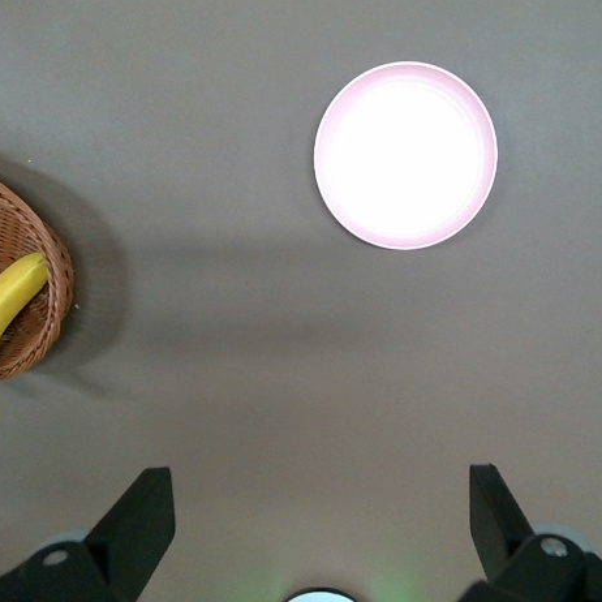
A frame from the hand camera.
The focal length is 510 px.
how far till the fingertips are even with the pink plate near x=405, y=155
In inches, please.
16.2 inches

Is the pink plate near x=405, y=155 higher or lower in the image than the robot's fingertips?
Higher

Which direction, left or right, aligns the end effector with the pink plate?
Right

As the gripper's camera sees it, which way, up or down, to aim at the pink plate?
Up

